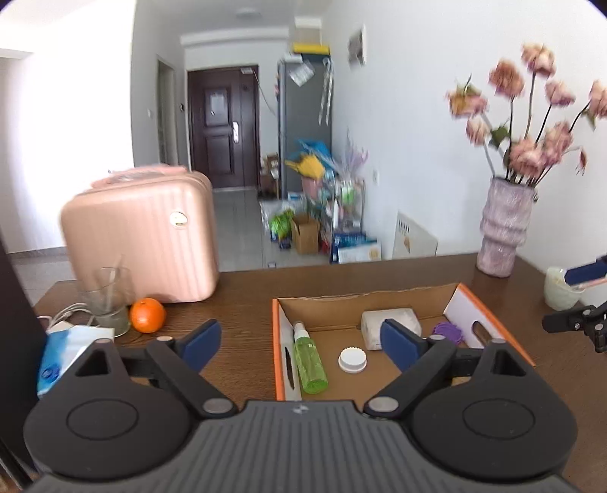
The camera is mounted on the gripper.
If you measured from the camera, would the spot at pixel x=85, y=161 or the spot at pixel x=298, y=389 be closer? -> The spot at pixel x=298, y=389.
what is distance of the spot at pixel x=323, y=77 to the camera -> 8.3ft.
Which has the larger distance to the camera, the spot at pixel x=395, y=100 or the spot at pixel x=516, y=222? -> The spot at pixel x=395, y=100.
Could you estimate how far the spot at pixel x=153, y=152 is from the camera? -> 8.9ft.
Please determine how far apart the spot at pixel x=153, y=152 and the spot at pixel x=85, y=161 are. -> 2.7ft.
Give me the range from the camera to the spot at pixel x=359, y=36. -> 5.5ft.
